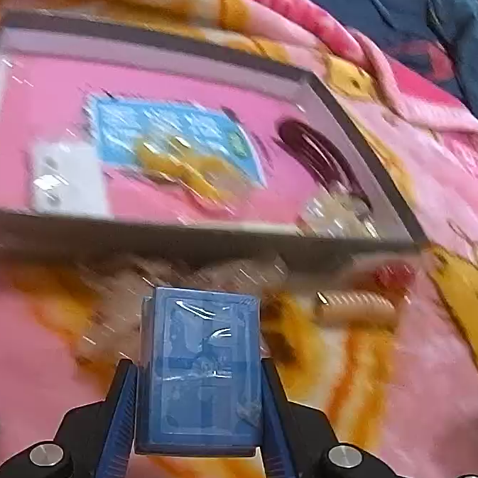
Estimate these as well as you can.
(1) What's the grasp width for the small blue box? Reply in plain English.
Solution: I'd put it at 1.1 inches.
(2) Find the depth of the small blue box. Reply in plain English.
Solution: 4.0 inches or so.
